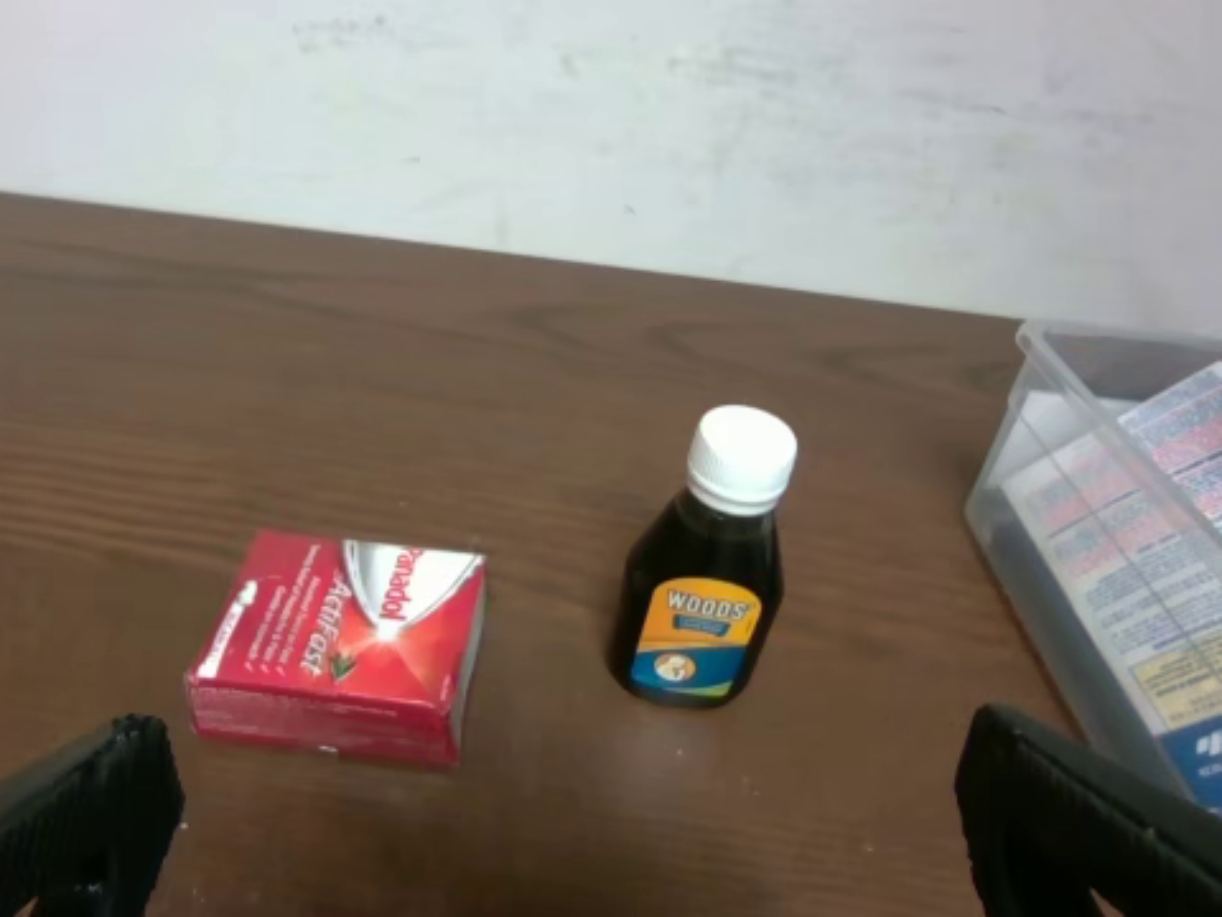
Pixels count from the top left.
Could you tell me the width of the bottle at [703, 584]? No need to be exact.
It's about 4 centimeters across.
